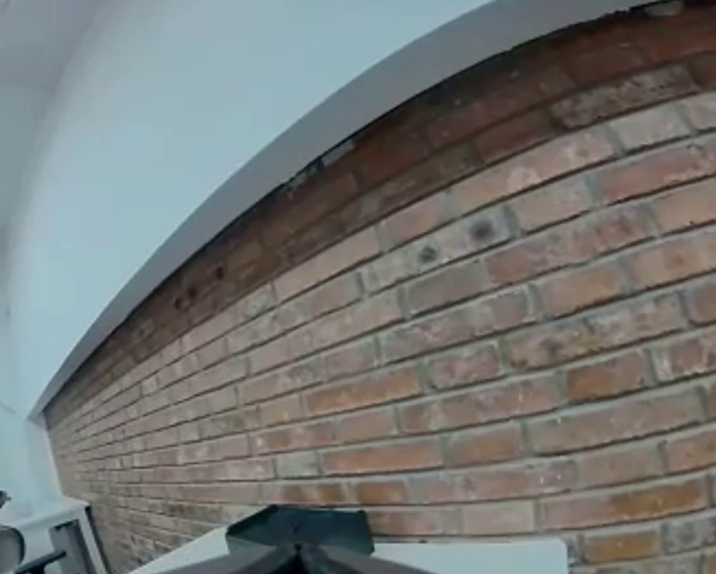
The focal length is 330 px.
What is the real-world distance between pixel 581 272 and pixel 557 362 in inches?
4.77

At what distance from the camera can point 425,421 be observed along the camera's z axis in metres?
0.480

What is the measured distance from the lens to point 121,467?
0.979 m

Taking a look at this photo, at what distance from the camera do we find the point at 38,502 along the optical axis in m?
1.382

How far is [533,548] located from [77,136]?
185.2 cm

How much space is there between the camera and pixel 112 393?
1.032 meters

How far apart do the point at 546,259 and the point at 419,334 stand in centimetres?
20.7

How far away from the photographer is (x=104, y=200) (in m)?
0.841

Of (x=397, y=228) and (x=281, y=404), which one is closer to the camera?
(x=397, y=228)

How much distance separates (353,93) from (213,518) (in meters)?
0.988

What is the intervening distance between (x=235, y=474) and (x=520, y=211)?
2.543 feet

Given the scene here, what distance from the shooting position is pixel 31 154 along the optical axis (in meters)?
1.761

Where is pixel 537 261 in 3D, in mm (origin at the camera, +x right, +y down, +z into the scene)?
(243, -43, 450)

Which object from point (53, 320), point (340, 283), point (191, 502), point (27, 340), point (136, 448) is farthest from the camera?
point (27, 340)

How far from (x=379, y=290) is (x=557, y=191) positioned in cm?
29.6

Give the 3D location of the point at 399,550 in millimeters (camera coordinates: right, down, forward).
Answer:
(85, 414, 426)

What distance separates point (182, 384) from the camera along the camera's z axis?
79.0 centimetres

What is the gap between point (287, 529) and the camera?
1.512 feet

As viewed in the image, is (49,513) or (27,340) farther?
(27,340)

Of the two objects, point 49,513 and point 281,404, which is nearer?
point 281,404

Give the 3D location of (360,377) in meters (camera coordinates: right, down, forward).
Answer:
(0.006, 0.150, 0.544)

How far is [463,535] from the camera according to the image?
0.416 metres

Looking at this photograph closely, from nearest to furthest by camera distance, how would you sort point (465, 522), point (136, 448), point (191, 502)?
point (465, 522) < point (191, 502) < point (136, 448)
